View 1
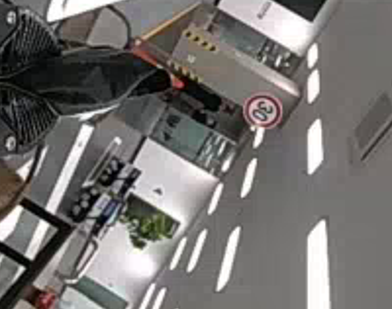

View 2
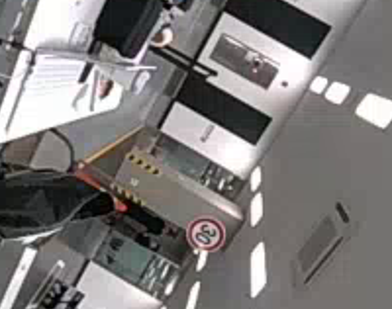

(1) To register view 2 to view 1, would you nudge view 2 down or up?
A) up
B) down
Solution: A
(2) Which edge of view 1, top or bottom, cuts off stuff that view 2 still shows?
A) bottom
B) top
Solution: B
